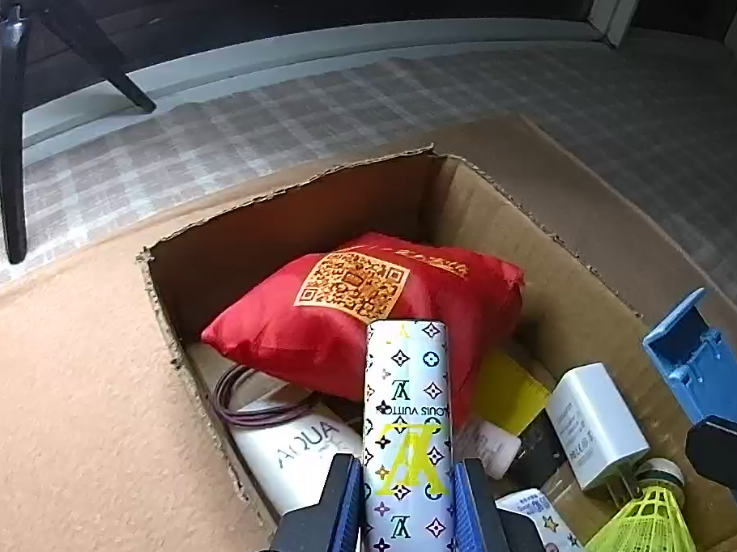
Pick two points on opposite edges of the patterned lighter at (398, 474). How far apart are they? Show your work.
True span ≈ 2.2 cm
Edge pixels: (364, 474), (452, 474)
Apparent span = 452 − 364 = 88 px
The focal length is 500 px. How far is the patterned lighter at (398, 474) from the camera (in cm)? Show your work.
Distance from the camera = focal length × true span ÷ apparent span = 500 × 2.2 ÷ 88 = 12.5 cm
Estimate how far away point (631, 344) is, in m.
0.211
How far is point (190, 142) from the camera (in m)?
0.343
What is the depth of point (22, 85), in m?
0.214
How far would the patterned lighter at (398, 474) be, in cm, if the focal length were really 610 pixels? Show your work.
Distance from the camera = focal length × true span ÷ apparent span = 610 × 2.2 ÷ 88 = 15.2 cm
